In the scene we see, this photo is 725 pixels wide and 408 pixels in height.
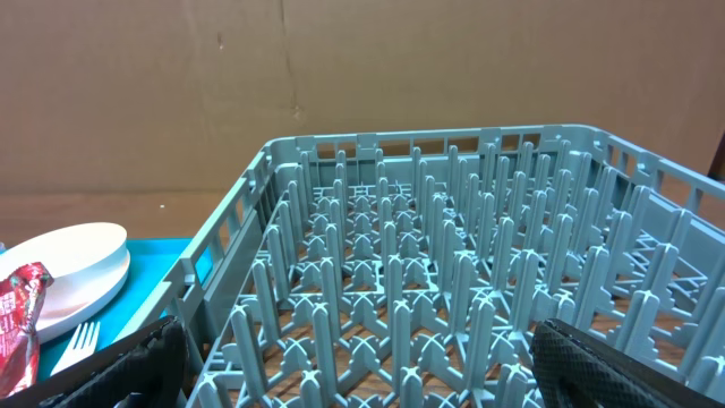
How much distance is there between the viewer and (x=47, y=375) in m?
0.30

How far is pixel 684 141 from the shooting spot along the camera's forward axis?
0.56 metres

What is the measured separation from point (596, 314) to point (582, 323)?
1.78 inches

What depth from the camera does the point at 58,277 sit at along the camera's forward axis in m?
0.35

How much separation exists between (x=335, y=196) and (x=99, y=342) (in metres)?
0.33

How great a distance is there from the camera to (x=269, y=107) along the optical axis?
1.907 feet

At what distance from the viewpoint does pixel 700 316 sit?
1.034 feet

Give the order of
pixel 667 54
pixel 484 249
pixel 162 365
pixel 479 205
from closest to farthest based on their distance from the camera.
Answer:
pixel 162 365
pixel 484 249
pixel 479 205
pixel 667 54

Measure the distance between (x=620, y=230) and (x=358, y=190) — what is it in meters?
0.33

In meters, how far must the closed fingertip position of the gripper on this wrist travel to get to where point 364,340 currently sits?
0.21

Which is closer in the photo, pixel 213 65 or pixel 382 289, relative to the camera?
pixel 382 289

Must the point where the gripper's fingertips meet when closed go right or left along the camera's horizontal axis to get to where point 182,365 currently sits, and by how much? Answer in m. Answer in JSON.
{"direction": "left", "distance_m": 0.045}

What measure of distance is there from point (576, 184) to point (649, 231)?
13.4 cm

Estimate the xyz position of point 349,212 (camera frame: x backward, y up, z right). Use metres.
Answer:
(-0.526, -0.014, -0.014)

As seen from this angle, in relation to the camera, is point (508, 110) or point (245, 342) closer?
point (245, 342)

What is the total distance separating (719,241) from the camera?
1.091 ft

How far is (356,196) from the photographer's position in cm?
54.8

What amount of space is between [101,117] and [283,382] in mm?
566

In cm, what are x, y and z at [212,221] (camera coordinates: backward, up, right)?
(-32.7, -1.7, -13.1)

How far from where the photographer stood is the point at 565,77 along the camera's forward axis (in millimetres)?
537

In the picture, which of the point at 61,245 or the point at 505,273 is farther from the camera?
the point at 61,245

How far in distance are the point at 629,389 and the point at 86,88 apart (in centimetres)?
74.5

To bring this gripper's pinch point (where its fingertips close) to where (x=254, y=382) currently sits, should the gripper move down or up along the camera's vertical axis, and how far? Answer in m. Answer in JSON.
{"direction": "down", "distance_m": 0.091}

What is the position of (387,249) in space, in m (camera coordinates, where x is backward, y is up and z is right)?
(-0.428, -0.055, 0.034)

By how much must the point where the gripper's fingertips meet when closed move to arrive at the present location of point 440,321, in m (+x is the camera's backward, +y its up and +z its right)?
(-0.226, -0.069, 0.071)

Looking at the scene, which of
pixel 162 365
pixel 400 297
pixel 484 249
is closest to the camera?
pixel 162 365

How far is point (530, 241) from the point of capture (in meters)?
0.41
